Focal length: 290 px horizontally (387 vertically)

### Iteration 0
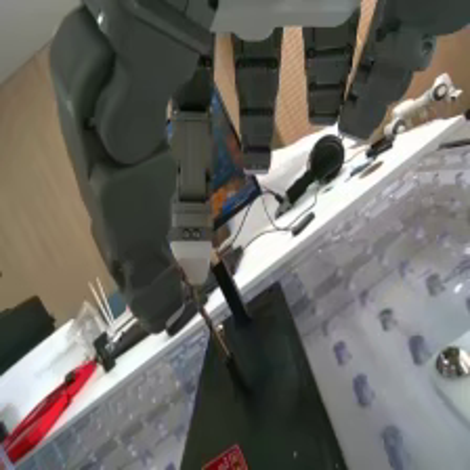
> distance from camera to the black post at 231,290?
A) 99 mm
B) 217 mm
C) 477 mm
B

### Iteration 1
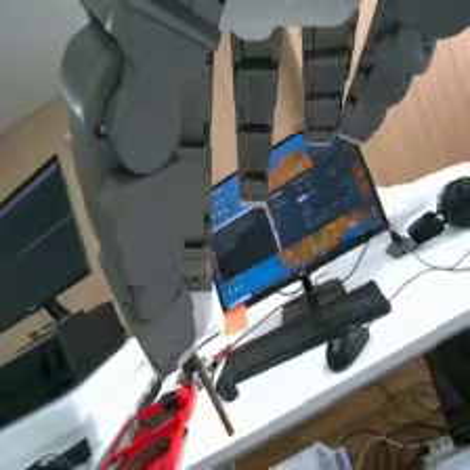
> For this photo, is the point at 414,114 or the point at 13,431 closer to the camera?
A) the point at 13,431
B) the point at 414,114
A
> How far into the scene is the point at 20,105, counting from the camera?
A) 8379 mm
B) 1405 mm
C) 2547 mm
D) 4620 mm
C
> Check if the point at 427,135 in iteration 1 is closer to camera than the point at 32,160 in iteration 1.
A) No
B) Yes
B

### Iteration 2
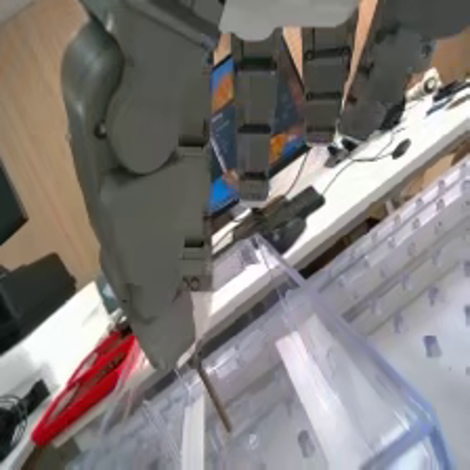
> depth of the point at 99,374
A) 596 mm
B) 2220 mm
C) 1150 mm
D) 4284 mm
A
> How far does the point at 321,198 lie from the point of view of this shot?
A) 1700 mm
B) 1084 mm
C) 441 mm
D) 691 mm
D

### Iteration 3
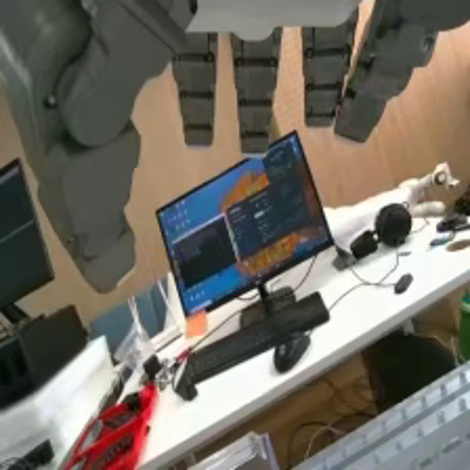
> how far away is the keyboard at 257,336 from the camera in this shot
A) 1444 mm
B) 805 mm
B

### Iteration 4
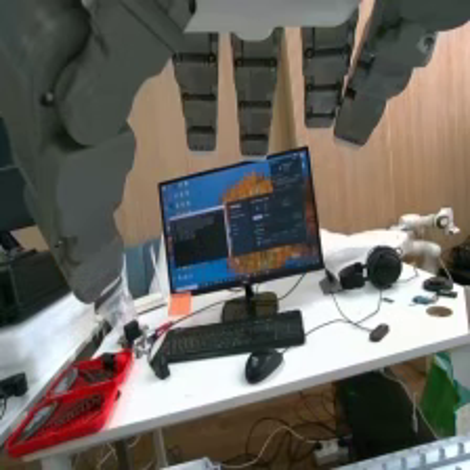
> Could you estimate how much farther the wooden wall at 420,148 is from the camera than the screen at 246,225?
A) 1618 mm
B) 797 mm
A
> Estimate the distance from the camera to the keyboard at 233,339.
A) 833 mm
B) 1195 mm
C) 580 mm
A
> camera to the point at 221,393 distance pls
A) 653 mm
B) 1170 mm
A
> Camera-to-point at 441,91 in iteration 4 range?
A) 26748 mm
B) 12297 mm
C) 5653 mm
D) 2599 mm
D
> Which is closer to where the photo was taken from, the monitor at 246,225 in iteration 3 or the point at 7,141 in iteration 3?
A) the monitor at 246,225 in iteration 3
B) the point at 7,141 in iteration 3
A
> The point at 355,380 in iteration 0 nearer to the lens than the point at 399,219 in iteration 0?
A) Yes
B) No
A
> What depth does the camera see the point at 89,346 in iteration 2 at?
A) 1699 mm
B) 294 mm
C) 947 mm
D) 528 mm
C
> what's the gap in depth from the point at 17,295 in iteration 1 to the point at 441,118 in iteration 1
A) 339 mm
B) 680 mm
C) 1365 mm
C
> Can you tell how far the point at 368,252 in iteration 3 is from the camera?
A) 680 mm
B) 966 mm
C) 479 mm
B
